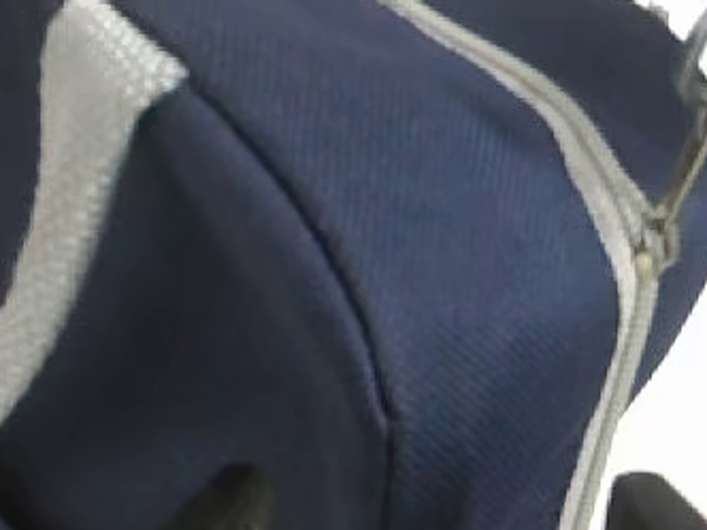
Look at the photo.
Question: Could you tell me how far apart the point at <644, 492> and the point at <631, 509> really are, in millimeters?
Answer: 2 millimeters

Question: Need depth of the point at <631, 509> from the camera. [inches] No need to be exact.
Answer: 4 inches

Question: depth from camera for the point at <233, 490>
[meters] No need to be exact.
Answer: 0.11 meters

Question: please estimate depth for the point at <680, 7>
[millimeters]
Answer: 626 millimeters

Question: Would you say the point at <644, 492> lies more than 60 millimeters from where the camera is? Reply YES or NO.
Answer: YES

